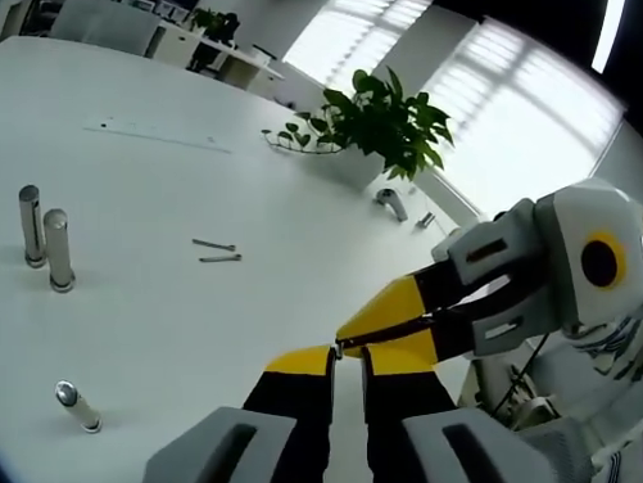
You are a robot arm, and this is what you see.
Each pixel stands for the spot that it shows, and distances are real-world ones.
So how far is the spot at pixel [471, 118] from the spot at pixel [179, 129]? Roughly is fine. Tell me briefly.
Estimated: 239 cm.

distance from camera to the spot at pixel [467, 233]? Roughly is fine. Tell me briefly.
About 13 cm.

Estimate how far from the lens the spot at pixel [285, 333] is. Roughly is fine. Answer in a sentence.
It's 26 cm away.

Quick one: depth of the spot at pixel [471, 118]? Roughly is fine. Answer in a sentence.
That's 197 cm.

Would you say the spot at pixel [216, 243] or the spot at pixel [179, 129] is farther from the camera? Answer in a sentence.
That's the spot at pixel [179, 129].

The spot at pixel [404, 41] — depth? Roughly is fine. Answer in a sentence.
The spot at pixel [404, 41] sits about 224 cm away.

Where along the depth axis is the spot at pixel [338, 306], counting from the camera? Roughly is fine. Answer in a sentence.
I'd estimate 34 cm.

